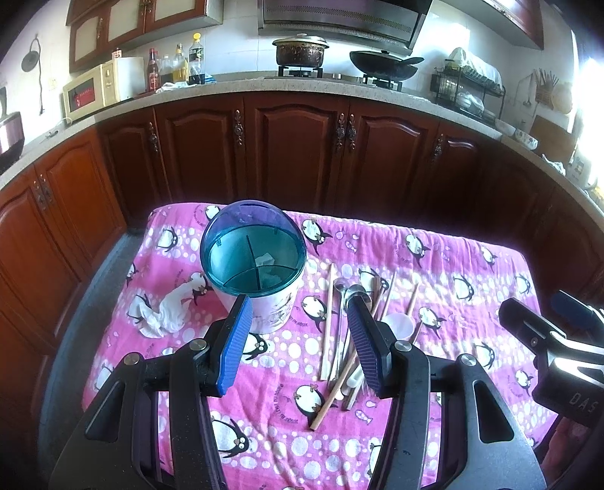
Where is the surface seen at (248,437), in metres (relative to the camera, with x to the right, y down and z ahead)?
(-0.056, 0.216, 0.192)

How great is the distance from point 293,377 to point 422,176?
3.244 feet

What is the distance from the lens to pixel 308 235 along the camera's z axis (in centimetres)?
40.2

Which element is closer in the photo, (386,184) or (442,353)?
(442,353)

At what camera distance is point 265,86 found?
26.89 inches

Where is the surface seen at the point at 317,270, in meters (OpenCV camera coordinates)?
(0.032, 0.040, 0.389)

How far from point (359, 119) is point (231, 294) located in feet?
2.703

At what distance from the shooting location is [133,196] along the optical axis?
989 millimetres

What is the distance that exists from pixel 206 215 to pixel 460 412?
450 mm

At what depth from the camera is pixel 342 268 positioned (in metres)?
0.391

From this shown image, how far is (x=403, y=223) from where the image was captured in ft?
3.564

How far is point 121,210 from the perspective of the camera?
3.406ft

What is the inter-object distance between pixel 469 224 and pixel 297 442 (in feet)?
4.399

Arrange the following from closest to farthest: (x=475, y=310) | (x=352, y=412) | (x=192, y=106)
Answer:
1. (x=352, y=412)
2. (x=475, y=310)
3. (x=192, y=106)

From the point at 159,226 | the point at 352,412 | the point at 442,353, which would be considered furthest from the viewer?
the point at 159,226

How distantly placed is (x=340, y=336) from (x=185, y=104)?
945mm

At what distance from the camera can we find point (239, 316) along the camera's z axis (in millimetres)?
100

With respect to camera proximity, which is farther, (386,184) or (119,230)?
(119,230)

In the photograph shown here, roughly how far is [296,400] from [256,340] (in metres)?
0.098

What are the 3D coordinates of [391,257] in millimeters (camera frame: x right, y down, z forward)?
(165, 19, 390)

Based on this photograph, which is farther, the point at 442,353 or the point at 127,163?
the point at 127,163

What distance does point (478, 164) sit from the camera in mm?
833

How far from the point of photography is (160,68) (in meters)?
0.789
